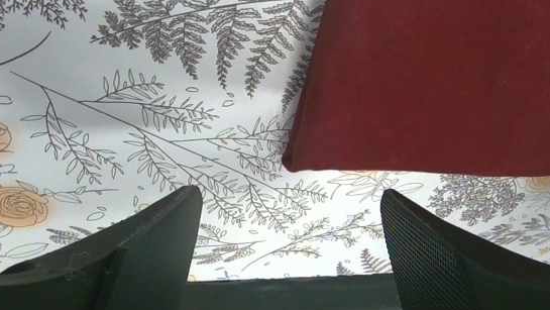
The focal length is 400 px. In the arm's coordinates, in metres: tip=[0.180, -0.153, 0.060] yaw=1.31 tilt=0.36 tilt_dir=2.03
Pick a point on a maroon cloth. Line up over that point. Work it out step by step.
Maroon cloth: pixel (467, 55)
Spot straight below the gripper: (260, 128)
Gap right in the image ≈ 0.091 m
Gap up in the image ≈ 0.032 m
Image right, in the arm's axes = (cos(yaw), sin(yaw)) = (cos(1.31), sin(1.31)) = (0.258, 0.966)
Image up, in the arm's axes = (-sin(yaw), cos(yaw)) = (-0.966, 0.258)
Move = gap right · image right + gap up · image up = 0.091 · (0.258, 0.966) + 0.032 · (-0.966, 0.258) = (-0.007, 0.096) m
New position = tip + move = (0.180, -0.153) + (-0.007, 0.096) = (0.173, -0.057) m
Length of the move = √((-0.007)² + 0.096²) = 0.096 m
Lined up to begin with (within 0.02 m)? 0.096 ≥ 0.02, so no
